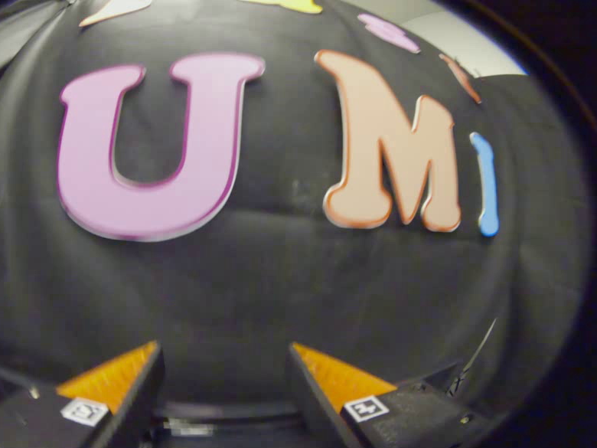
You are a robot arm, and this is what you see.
How far is pixel (215, 386) from pixel (115, 345)?
[1] 7 centimetres [2] 16 centimetres

2

If you stretched a string from pixel (119, 224) straight to pixel (359, 145), how long would it be?
[1] 33 centimetres [2] 52 centimetres

1

From this vantage point, how far off is pixel (344, 361)?
[1] 15 centimetres [2] 34 centimetres

2

Camera distance of pixel (359, 145)?
[1] 7 centimetres [2] 3 centimetres [3] 33 centimetres [4] 15 centimetres

3

How far is pixel (215, 386) from where the picture was taken?
[1] 56 centimetres [2] 13 centimetres [3] 6 centimetres [4] 27 centimetres

4

Depth comparison between pixel (115, 345) and pixel (209, 394): which is farther?
[1] pixel (209, 394) [2] pixel (115, 345)

1

